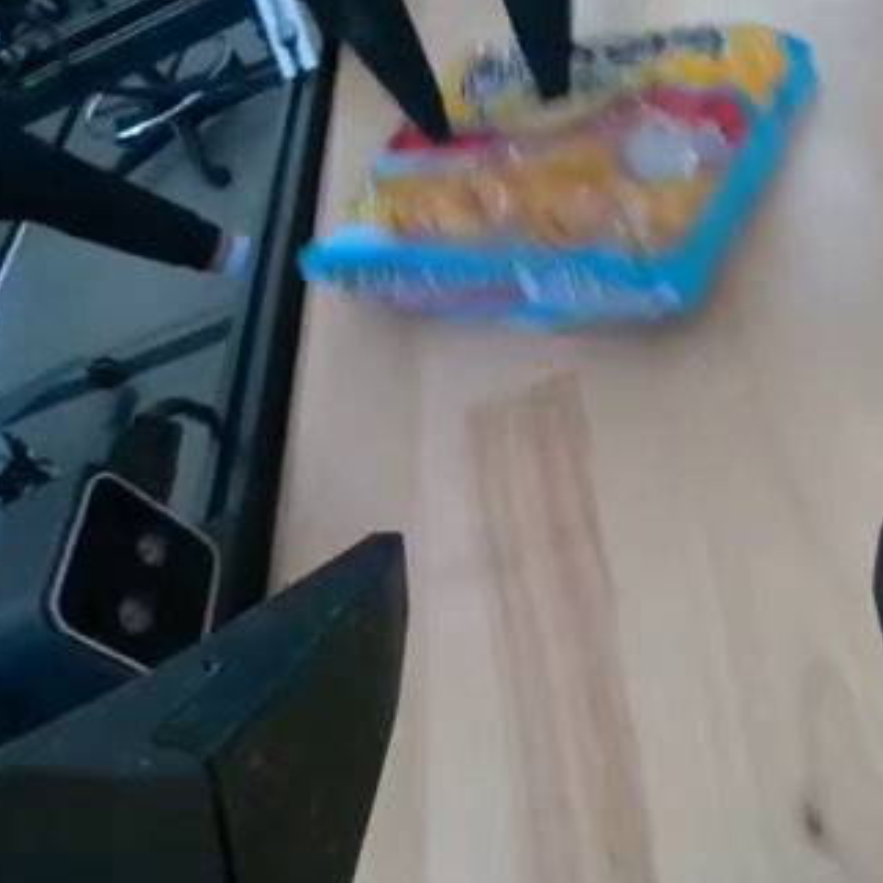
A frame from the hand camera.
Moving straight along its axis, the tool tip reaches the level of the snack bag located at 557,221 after 151 millimetres.
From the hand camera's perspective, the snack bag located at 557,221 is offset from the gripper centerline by 23 millimetres up.
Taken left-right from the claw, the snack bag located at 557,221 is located 10 millimetres to the left.
